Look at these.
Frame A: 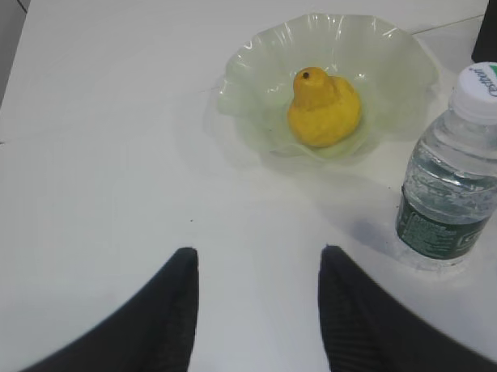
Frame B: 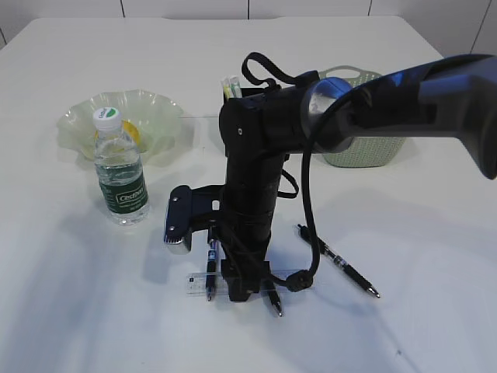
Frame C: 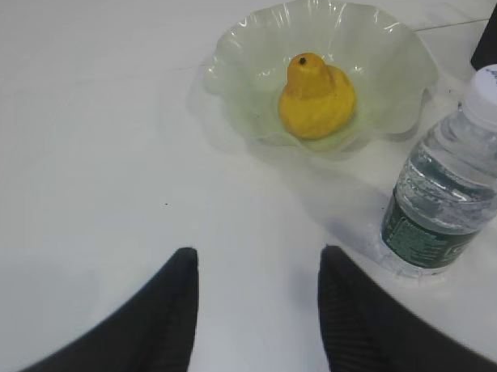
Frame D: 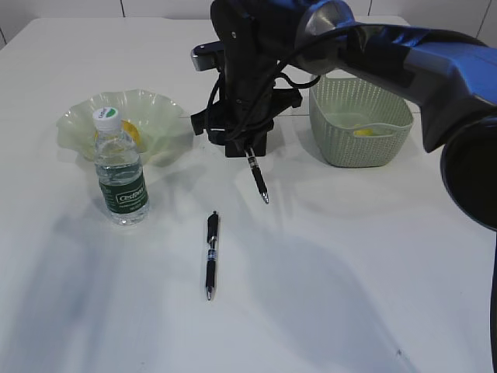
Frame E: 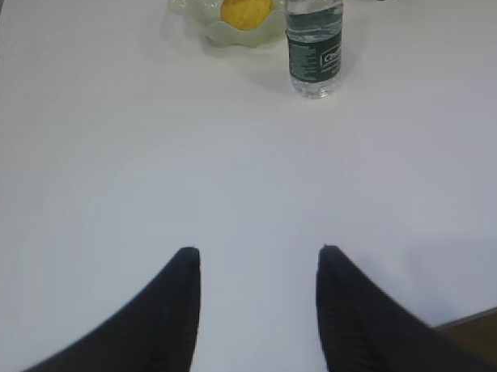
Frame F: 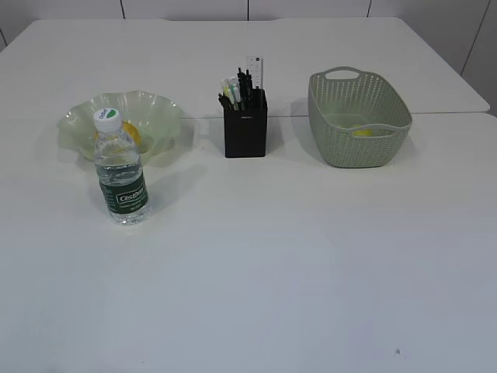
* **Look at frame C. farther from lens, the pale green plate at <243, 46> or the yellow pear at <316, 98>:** pale green plate
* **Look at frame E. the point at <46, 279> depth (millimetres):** 392
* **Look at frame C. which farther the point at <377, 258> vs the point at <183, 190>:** point at <183, 190>
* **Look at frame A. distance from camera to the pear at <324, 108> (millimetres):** 378
